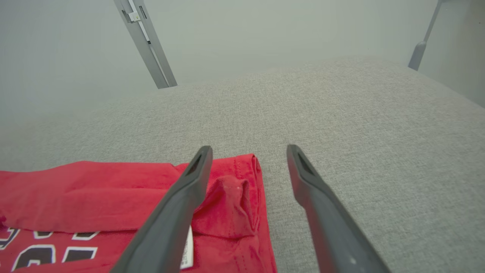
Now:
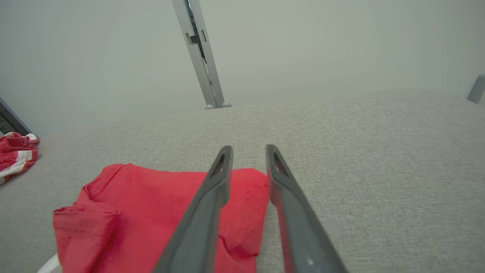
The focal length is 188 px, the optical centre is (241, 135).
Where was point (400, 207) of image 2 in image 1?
[313, 159]
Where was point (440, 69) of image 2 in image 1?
[380, 39]
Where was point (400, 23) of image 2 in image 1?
out of view
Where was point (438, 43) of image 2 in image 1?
[377, 14]
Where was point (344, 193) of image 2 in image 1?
[264, 152]
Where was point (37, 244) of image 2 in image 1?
out of view
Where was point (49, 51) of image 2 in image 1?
out of view
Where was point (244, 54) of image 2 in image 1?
[191, 31]
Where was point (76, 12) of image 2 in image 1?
out of view
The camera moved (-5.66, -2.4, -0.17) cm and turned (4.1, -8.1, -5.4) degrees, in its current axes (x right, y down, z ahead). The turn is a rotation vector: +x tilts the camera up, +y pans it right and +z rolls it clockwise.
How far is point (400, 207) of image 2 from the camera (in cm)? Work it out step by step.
Same point in image 1: (313, 159)
Lens distortion: too large to triangulate
Estimated depth ~ 16.9 cm
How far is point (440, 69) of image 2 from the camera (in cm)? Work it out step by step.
Same point in image 1: (380, 39)
Lens distortion: too large to triangulate
Estimated depth ~ 60.3 cm
